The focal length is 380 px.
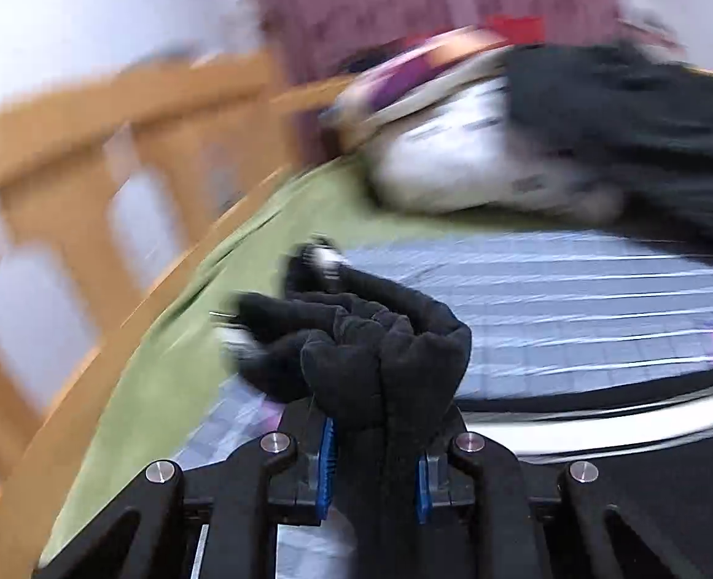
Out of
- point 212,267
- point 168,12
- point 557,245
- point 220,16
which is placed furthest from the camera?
point 220,16

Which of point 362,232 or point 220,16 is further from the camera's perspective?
point 220,16

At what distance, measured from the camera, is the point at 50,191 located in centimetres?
32.9

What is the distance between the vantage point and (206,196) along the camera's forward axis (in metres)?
0.671

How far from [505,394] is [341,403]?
0.265 meters

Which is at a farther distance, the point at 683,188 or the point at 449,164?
the point at 449,164

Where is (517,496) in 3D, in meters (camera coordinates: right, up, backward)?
(0.030, -0.039, -0.059)

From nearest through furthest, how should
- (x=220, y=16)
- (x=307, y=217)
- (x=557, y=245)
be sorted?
(x=557, y=245), (x=307, y=217), (x=220, y=16)

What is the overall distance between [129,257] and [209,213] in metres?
0.235

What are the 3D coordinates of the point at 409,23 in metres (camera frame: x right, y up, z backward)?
(0.298, 1.534, -1.775)

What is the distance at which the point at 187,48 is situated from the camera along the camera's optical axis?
114.3 centimetres

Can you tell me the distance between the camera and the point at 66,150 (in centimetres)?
34.2

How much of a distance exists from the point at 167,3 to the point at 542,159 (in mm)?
1737

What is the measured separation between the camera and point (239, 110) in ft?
2.629

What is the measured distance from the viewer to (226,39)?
1.640 meters

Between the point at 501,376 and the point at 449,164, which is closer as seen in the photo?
the point at 501,376

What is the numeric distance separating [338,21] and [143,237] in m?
2.009

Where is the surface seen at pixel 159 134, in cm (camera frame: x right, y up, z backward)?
(-33.1, 25.4, -53.1)

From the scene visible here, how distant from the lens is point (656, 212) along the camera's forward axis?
46.3 centimetres

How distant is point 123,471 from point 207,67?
2.367ft

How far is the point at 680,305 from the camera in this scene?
32.3 cm

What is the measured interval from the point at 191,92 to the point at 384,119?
37.1 centimetres

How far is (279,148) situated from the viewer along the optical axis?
0.973 m
